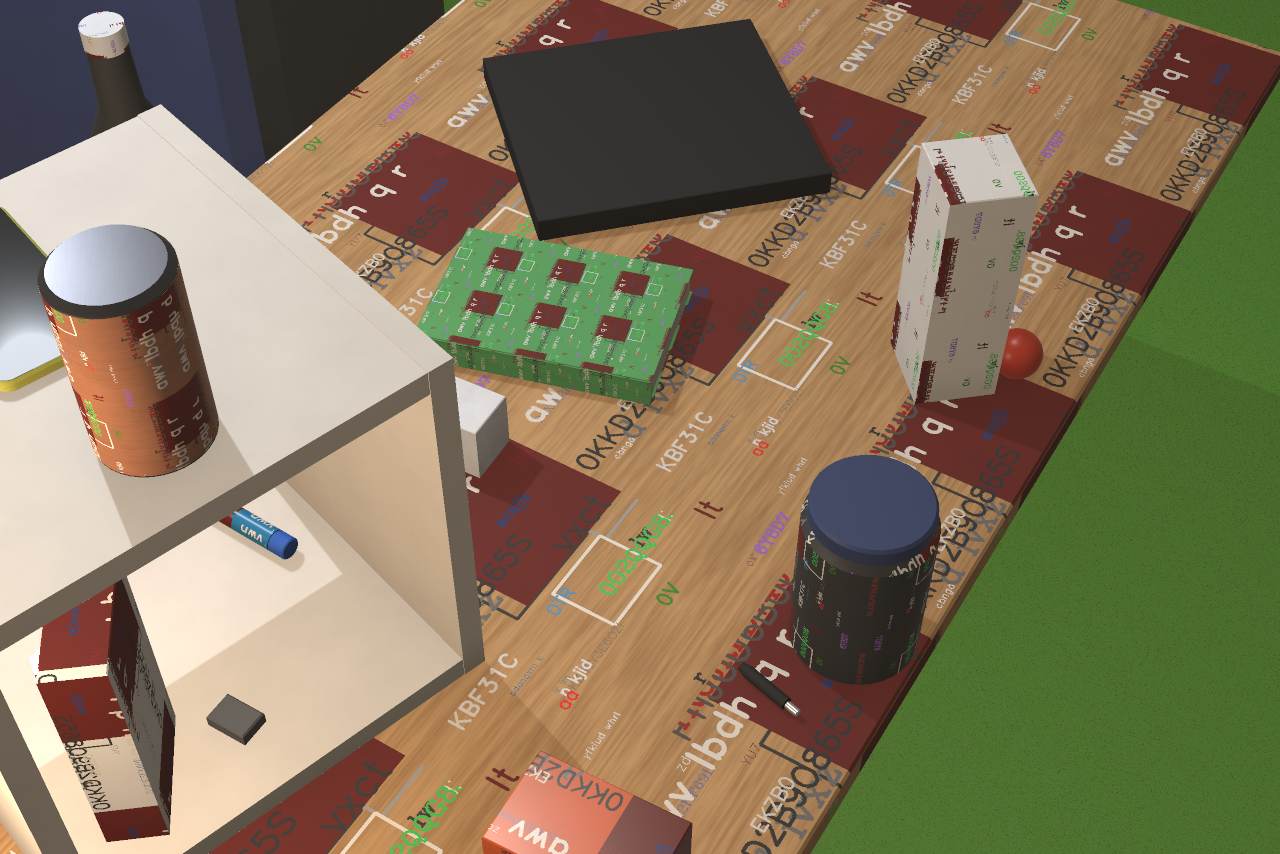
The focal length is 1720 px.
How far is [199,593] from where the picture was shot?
1185 mm

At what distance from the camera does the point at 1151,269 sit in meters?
1.44

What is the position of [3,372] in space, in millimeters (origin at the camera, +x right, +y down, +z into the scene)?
(-345, -30, 935)

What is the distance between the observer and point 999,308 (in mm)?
1270

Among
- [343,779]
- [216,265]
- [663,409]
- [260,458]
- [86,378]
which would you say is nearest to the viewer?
[86,378]

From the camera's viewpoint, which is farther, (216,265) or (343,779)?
(343,779)

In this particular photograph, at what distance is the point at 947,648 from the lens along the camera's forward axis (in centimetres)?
228.6

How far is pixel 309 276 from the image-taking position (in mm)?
1001

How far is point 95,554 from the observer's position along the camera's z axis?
2.826 ft

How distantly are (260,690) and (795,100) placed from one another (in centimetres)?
77.1

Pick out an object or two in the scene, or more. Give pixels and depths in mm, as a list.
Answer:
- book (558, 314): 1362 mm
- box (651, 129): 1527 mm

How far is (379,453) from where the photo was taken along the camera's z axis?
107.3 cm

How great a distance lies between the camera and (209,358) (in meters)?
0.95

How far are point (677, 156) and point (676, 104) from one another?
0.07 metres

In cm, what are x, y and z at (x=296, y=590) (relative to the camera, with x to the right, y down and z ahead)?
(-23.7, 11.3, 118.7)

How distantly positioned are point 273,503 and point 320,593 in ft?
0.30

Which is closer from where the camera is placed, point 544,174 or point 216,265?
point 216,265

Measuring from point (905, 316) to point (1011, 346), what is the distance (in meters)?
0.08
